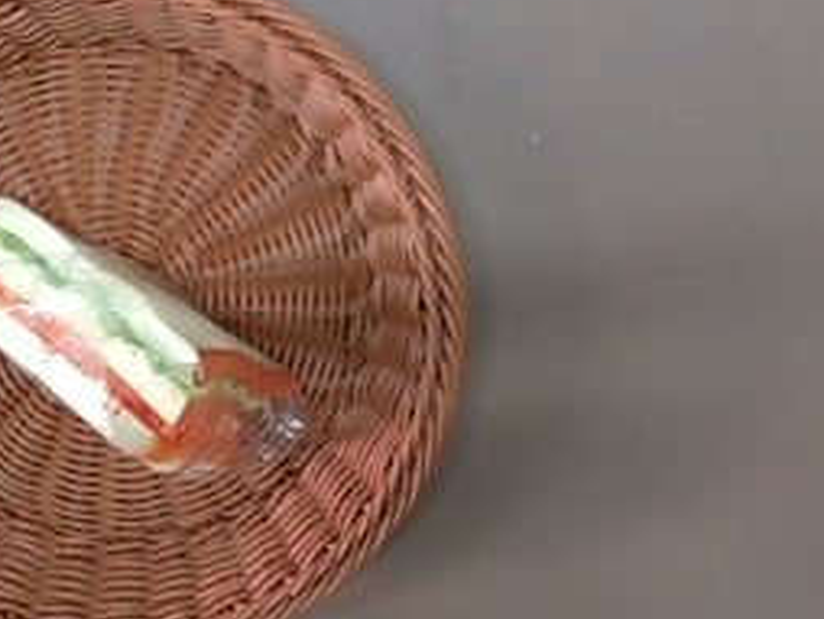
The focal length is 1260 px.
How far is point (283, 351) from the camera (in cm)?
55.1
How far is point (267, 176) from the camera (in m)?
0.539
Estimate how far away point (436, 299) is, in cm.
50.5
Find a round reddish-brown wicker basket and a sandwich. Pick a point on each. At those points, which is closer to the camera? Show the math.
Round reddish-brown wicker basket: at (105, 46), depth ≈ 53.3 cm
Sandwich: at (118, 341), depth ≈ 45.9 cm
Comparison: 45.9 < 53.3
Answer: sandwich
